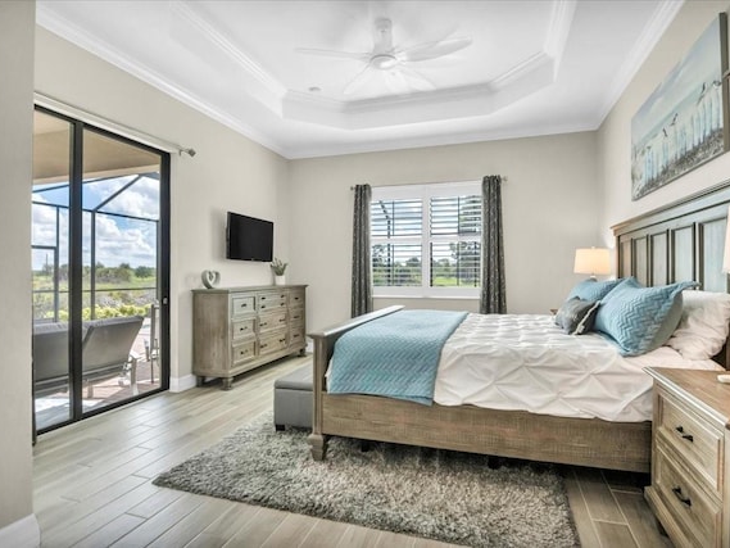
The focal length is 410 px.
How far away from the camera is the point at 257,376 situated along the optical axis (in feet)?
14.3

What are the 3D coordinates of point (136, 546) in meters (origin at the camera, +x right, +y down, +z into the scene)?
(-0.93, 1.11, 1.68)

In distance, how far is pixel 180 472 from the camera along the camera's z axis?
224cm

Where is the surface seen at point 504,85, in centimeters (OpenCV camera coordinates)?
(141, -190, 406)

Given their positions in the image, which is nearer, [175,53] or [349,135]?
[175,53]

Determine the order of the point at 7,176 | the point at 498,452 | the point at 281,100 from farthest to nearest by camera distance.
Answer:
the point at 281,100 > the point at 498,452 > the point at 7,176

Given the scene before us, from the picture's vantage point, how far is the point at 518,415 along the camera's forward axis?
208 centimetres

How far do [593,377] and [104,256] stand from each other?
3.56 m

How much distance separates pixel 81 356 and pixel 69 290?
0.50 metres

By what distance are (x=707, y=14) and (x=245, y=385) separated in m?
4.34

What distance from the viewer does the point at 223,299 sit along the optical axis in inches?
155

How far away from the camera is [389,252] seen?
5.46 meters

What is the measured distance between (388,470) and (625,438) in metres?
1.21

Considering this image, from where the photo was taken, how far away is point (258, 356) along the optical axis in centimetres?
437

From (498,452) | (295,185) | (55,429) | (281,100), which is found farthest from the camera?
(295,185)

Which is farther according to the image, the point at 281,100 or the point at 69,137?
the point at 281,100

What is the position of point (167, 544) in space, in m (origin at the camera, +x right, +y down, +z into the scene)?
(-0.81, 1.11, 1.69)

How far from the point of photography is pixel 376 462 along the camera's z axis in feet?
7.67

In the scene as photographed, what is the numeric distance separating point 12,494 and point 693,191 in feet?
11.9

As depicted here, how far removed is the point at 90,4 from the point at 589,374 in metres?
3.72

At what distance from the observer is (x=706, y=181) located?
218cm

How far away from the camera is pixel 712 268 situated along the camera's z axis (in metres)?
2.07
